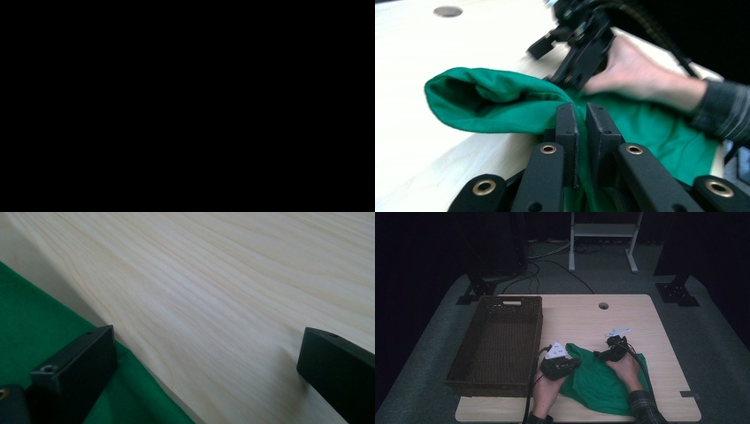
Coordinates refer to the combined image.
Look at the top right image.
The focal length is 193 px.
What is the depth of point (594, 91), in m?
0.242
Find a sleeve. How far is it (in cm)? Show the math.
Position in the image: (726, 113)
Edge pixels: (719, 138), (731, 81)
Size in the image = √((731 - 719)² + (138 - 81)²) = 58 px
Real size ≈ 7.3 cm
Distance from the camera = focal length · real size / size in the image = 193 · 7.3 / 58 = 24.3 cm
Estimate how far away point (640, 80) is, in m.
0.237
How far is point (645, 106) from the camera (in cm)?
26.4
